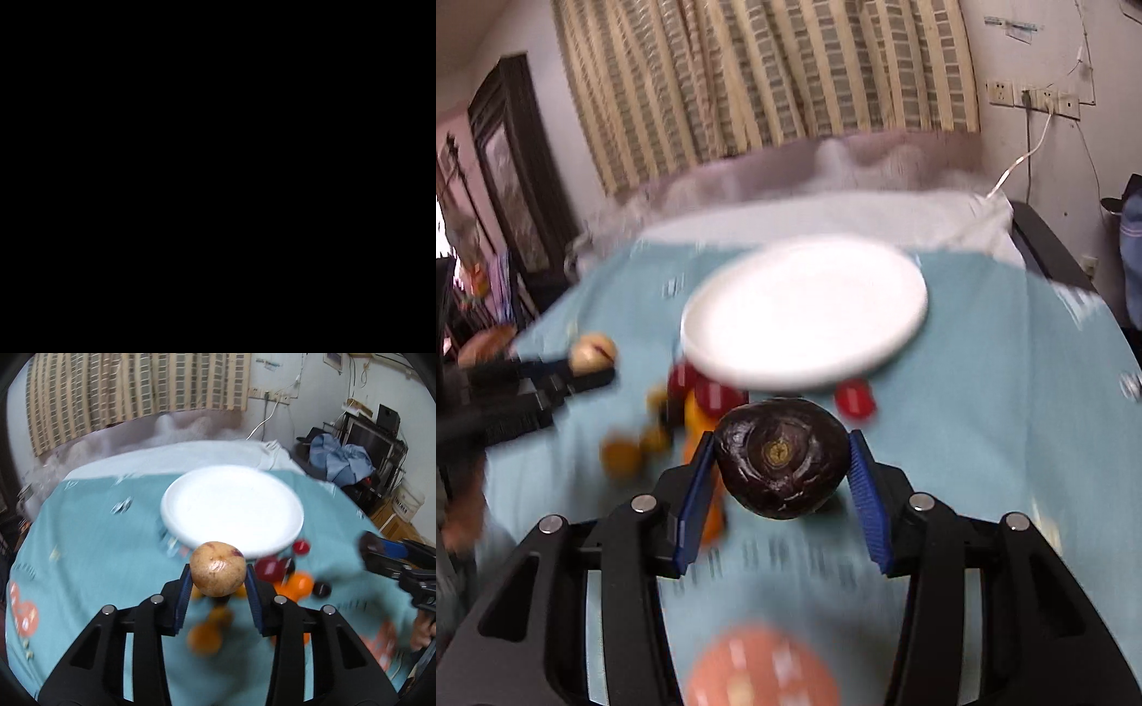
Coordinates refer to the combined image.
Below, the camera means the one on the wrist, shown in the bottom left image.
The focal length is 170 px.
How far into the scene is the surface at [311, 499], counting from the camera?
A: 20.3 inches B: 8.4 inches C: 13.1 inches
C
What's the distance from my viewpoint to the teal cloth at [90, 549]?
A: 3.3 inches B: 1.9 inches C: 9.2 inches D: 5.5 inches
C
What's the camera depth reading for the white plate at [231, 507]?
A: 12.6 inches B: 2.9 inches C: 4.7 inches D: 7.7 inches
A
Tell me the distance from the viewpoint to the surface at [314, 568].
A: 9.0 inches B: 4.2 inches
A
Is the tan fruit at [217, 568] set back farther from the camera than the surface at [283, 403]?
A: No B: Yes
A
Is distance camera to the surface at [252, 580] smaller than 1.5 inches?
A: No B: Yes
A
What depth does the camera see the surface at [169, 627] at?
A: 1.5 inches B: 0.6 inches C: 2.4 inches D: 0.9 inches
C
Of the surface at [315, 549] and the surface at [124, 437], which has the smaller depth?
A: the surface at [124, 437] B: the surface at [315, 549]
B
